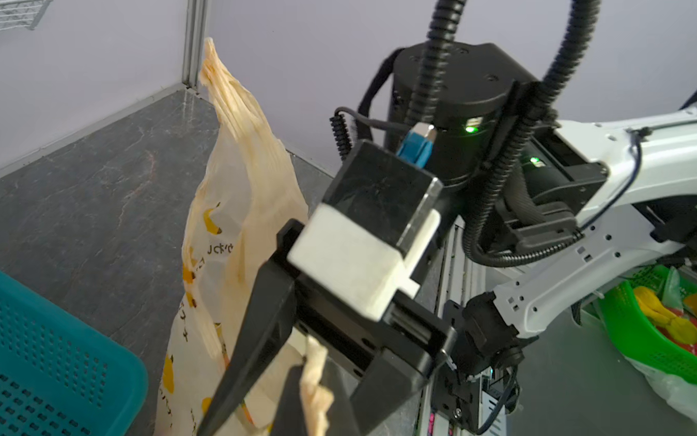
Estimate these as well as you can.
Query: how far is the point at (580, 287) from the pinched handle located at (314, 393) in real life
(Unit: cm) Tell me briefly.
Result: Close to 46.9 cm.
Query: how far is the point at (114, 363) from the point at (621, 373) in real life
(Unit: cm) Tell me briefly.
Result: Close to 86.6 cm.
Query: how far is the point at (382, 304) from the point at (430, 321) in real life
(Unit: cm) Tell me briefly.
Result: Close to 7.5 cm.
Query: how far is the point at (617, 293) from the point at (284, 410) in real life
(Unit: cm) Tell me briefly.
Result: Close to 90.8 cm.
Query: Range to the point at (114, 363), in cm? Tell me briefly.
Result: Roughly 31.9 cm.
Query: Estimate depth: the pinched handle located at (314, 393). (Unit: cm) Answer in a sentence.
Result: It's 8.0 cm away.
